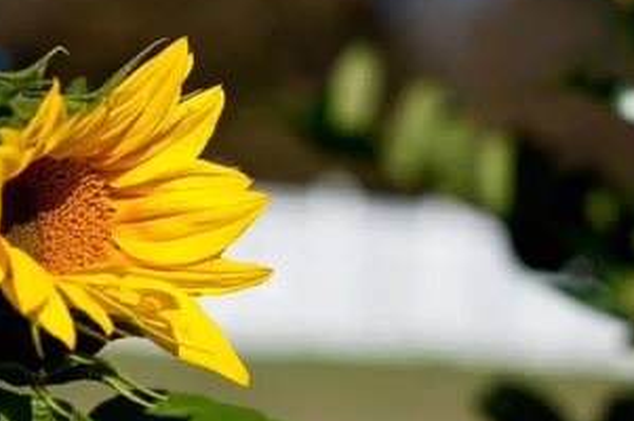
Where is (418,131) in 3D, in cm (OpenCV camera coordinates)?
(11, -9, 187)

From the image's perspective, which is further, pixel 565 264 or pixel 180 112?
pixel 565 264

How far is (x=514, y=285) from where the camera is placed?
48.2 ft

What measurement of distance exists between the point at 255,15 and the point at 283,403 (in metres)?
16.0

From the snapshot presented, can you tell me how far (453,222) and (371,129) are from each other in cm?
1292

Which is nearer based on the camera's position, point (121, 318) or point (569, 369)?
point (121, 318)

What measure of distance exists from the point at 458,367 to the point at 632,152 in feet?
39.0

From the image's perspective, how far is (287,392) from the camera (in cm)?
916

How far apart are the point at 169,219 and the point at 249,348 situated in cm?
1218

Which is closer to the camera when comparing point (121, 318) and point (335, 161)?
point (121, 318)

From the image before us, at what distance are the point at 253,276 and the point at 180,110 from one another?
7 cm

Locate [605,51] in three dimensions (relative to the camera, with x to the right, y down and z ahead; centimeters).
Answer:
(365, -201, 2176)

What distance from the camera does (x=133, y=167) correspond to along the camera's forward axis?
0.66m

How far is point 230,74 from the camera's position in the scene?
22.8m

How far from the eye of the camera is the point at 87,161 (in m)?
0.65

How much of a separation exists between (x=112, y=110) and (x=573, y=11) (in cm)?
2511

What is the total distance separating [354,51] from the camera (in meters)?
1.88

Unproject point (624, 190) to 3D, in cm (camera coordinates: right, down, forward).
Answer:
(34, -2, 188)

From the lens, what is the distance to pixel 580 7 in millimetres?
25307

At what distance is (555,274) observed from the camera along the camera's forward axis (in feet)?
5.70

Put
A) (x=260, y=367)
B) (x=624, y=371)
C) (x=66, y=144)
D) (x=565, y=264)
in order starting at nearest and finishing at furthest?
(x=66, y=144)
(x=565, y=264)
(x=260, y=367)
(x=624, y=371)

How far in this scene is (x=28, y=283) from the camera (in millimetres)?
571

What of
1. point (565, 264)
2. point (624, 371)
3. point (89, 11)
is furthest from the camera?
point (89, 11)
